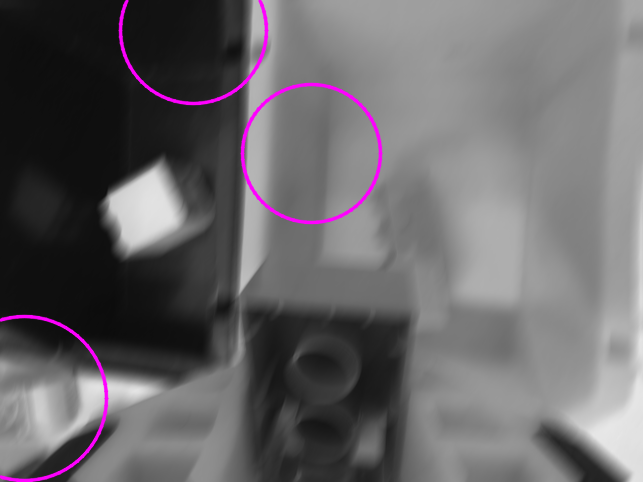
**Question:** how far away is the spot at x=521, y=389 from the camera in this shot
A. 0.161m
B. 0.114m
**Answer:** A

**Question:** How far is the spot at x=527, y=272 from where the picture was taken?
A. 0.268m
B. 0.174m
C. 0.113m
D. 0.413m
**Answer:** B

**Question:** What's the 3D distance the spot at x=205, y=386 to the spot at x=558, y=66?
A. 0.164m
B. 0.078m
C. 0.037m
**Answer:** A

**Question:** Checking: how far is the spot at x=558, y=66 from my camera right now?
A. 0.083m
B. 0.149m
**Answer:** B

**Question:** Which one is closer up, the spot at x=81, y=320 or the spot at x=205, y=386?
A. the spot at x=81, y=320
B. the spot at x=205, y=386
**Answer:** B

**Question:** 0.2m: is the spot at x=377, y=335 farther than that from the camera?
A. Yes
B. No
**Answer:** B

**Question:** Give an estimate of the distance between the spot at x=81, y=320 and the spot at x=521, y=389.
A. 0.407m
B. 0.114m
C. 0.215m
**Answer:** C

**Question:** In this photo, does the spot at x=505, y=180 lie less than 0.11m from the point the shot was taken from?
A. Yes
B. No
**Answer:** B

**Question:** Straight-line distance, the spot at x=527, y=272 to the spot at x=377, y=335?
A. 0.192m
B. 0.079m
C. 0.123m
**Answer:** C

